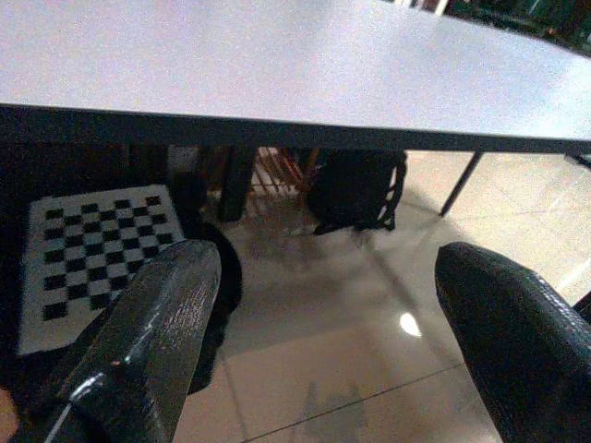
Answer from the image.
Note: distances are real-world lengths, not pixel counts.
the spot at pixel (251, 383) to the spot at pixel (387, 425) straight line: 32 centimetres
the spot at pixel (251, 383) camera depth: 83 centimetres
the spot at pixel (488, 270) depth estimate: 8 centimetres
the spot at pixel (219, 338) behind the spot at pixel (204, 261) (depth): 70 centimetres
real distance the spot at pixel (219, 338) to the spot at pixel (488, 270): 78 centimetres
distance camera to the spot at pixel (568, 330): 6 centimetres
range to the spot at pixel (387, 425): 82 centimetres
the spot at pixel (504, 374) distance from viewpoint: 7 centimetres
